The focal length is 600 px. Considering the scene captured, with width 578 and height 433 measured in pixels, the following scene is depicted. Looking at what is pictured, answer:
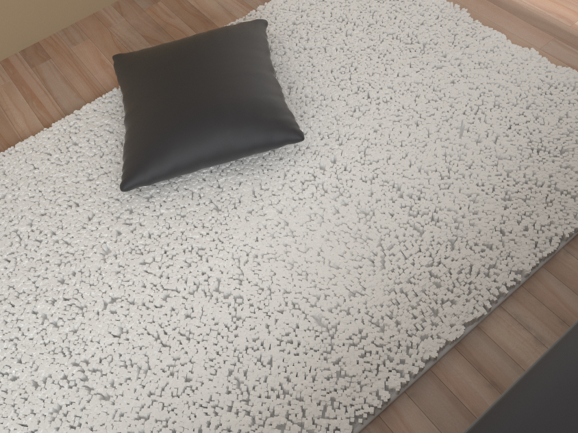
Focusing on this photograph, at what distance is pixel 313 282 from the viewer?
5.53 feet

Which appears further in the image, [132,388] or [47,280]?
[47,280]

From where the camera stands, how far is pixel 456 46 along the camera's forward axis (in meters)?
2.10

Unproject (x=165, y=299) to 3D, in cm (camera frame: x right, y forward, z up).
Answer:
(-34, 171, -23)

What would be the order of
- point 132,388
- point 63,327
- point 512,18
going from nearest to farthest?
point 132,388
point 63,327
point 512,18

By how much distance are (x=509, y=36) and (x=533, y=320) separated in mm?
1081

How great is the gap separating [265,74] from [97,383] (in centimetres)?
101

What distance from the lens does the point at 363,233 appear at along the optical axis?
5.74 feet

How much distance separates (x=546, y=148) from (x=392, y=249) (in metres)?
0.59

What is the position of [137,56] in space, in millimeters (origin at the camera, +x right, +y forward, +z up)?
(-530, 2034, 555)

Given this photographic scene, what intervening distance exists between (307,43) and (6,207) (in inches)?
46.3

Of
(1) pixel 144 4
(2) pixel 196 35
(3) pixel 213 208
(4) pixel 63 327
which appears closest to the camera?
(4) pixel 63 327

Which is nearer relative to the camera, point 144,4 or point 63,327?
point 63,327

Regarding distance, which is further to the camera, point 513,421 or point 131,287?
point 131,287

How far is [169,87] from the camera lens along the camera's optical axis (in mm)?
1882

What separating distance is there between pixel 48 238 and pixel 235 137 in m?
0.64

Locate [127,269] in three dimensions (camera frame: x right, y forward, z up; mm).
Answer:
(-461, 1739, -150)

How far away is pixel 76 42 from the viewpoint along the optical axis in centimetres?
235

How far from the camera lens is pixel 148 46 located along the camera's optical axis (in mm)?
2299

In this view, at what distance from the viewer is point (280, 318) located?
163 cm

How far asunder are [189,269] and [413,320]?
621 mm

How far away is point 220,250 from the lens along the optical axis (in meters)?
1.75

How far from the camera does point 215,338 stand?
63.6 inches
